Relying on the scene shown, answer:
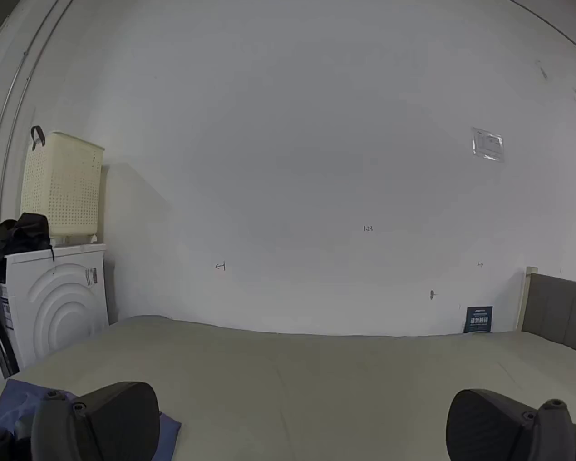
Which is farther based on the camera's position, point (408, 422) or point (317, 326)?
point (317, 326)

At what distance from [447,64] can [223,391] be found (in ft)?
5.873

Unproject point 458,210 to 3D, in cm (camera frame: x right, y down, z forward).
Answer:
(80.3, -12.2, 104.8)

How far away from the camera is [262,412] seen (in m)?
0.474

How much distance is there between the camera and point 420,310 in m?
1.041

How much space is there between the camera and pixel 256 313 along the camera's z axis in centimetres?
109.3

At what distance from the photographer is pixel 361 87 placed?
110.0 cm

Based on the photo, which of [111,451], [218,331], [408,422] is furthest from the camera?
[218,331]

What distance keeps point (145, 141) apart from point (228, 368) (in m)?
1.149

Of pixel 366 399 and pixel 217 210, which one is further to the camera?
pixel 217 210

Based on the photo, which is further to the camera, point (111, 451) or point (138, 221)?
point (138, 221)

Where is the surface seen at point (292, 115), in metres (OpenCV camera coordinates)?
(0.014, -0.530, 1.115)

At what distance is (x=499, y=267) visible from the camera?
3.333ft

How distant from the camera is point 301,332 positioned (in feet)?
3.517

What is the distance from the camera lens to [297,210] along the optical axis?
3.603 ft

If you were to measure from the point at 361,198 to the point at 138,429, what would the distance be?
3.624ft

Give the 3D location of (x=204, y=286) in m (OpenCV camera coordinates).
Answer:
(-0.386, 0.246, 1.119)

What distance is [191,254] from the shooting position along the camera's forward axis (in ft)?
3.705

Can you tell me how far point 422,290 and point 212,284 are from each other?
96.3 centimetres

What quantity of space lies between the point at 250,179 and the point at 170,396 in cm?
88.5

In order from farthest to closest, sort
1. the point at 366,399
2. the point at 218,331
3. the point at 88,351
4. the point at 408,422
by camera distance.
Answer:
the point at 218,331
the point at 88,351
the point at 366,399
the point at 408,422

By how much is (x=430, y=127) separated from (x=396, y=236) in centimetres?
57.7

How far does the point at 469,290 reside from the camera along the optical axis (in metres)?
1.026
